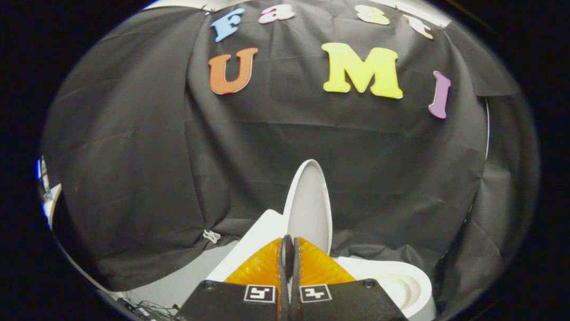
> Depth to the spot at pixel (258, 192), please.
105.3 cm.
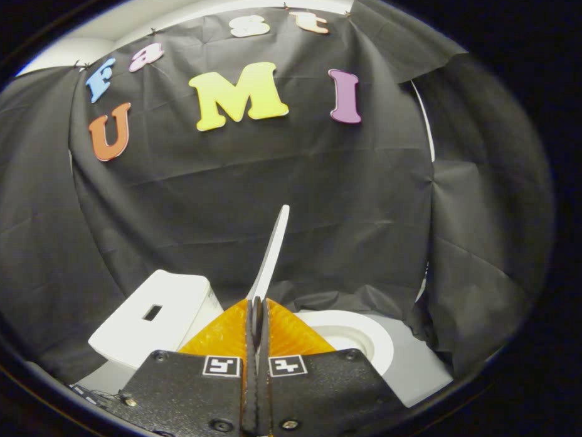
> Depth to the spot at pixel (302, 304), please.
115.2 cm.
